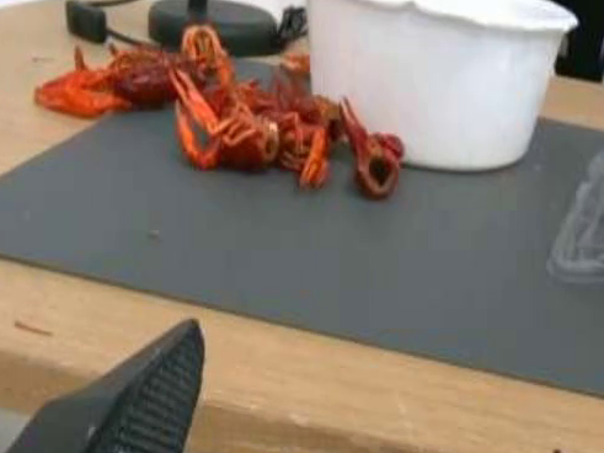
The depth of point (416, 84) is 41 cm.
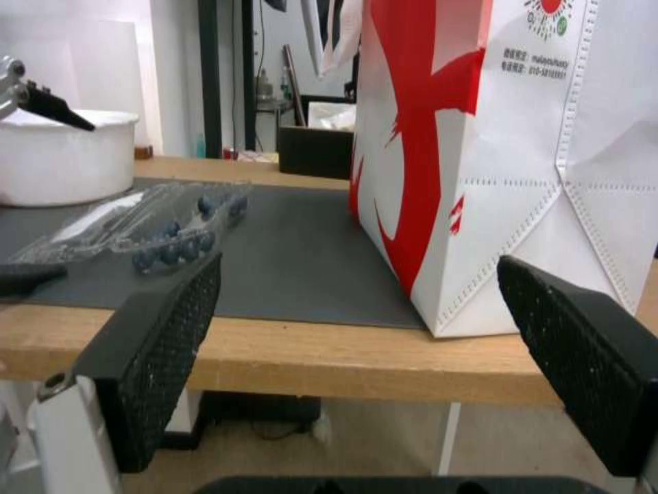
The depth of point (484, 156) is 23 cm.
